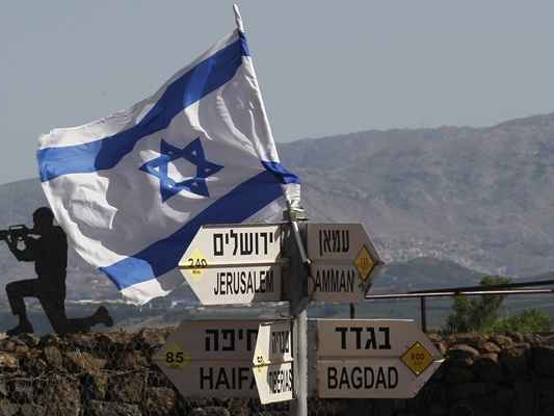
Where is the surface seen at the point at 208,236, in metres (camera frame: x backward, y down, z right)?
(-11.31, 0.18, -0.42)

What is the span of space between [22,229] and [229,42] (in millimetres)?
5314

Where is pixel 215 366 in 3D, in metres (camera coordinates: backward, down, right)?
(-11.28, 0.97, -0.37)

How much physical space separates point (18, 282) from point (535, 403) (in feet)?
22.9

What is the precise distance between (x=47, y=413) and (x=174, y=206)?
250cm

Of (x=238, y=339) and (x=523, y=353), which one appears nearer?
(x=238, y=339)

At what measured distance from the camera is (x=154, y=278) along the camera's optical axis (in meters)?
17.2

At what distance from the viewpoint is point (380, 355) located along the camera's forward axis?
1125cm

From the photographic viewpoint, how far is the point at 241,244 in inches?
444

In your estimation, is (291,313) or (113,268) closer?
(291,313)

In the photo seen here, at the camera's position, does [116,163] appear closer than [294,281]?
No

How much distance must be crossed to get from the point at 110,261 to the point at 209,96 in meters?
1.98

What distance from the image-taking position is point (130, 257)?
1786 cm

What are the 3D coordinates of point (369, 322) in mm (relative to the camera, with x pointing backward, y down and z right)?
(-11249, 700, 564)

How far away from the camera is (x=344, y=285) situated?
11163 millimetres

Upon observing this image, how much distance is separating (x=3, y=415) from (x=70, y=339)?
1.63 metres

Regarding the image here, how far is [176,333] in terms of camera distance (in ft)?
37.2

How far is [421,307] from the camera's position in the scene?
19731 mm

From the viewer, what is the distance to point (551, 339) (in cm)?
1890

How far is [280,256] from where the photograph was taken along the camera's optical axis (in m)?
11.3

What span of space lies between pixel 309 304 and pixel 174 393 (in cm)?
822
